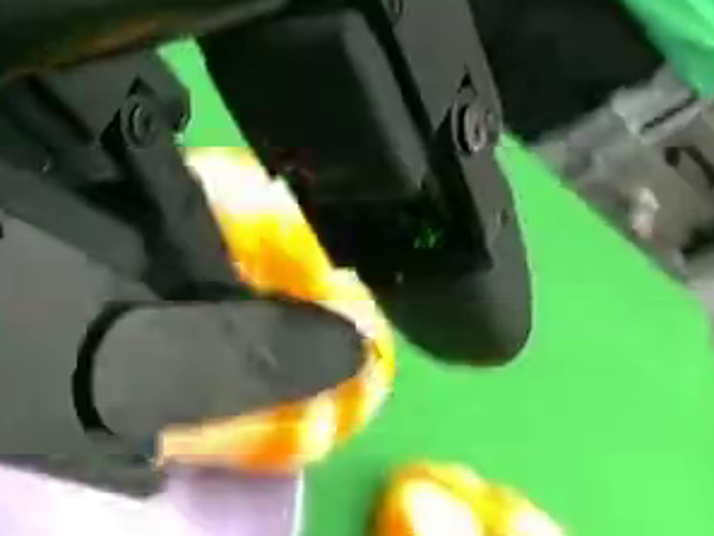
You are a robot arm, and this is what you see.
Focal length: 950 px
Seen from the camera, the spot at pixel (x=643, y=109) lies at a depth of 38.9 inches.
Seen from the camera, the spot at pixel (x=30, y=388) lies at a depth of 3.7 inches.
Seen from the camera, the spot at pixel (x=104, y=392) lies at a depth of 3.9 inches.
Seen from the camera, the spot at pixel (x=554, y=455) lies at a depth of 18.4 inches.
